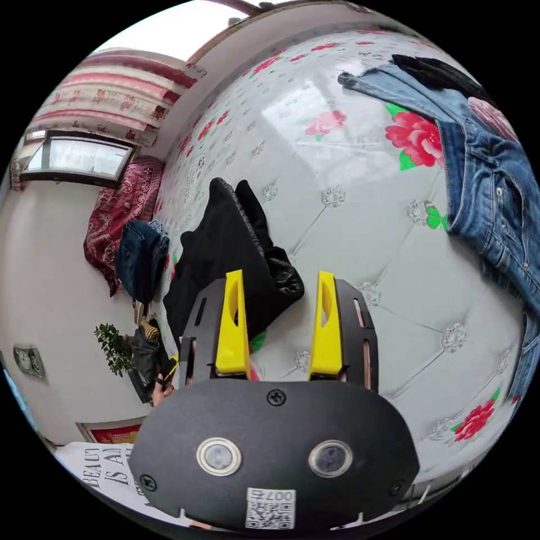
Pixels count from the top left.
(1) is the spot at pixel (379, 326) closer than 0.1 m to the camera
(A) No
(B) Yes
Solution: (A)
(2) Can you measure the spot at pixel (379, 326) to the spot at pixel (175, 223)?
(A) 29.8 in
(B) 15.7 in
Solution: (A)
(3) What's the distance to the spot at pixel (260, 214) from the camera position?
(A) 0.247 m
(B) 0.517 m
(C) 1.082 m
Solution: (A)
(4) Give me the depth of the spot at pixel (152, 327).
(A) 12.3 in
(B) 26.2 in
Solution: (B)
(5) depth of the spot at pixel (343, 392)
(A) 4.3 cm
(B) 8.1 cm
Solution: (A)
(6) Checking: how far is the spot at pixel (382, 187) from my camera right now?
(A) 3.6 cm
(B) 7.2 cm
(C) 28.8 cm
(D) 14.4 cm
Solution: (D)
